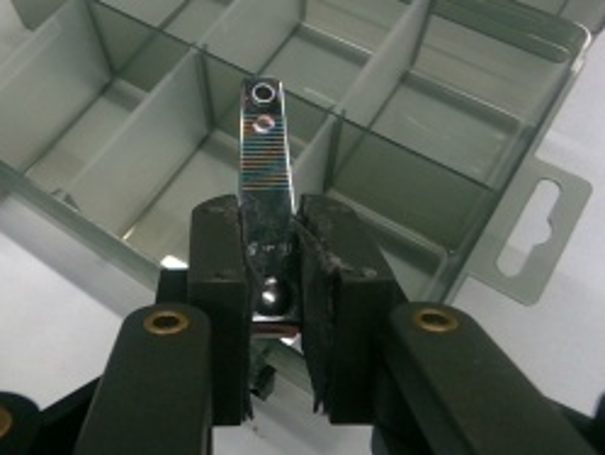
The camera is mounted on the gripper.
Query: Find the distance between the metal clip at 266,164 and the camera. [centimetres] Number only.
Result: 10.3
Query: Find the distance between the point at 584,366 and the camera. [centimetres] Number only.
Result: 16.6
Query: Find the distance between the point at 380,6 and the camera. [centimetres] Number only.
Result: 20.1
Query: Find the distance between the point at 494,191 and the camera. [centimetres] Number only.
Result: 14.3
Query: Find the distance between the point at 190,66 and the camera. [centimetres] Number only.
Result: 15.9
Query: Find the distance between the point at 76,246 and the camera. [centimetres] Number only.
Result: 17.2
